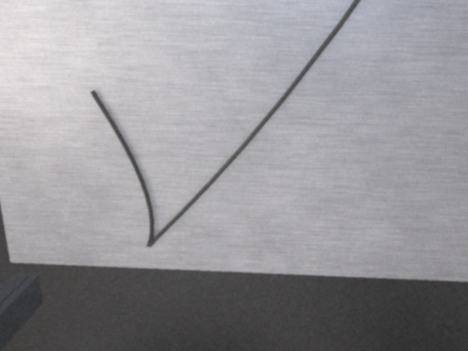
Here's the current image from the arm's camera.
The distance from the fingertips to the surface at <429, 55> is 32 centimetres.
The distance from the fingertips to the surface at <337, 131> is 28 centimetres.
